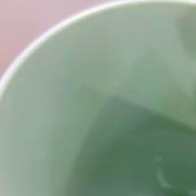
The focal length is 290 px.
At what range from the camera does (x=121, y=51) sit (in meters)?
0.109

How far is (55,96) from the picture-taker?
0.345 feet

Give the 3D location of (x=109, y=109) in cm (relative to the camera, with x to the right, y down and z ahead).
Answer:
(0.5, 0.5, 12.2)

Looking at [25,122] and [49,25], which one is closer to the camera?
[25,122]

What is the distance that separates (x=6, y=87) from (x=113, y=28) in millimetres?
43

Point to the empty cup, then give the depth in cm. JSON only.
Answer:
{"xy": [160, 141], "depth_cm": 13.4}

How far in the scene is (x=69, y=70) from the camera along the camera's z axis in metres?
0.105

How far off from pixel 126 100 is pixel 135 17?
0.035 metres

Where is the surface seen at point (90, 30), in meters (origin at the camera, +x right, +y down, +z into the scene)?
(-0.003, -0.024, 0.102)

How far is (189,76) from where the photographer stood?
110mm

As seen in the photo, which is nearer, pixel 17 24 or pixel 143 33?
pixel 143 33

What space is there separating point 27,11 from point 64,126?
1.011 ft

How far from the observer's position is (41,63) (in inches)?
3.82

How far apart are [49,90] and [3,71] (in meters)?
0.231

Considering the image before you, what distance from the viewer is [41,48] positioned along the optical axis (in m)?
0.095

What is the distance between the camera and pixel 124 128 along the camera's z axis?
12.9 cm

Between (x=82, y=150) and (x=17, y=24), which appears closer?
(x=82, y=150)

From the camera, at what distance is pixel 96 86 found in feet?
0.373
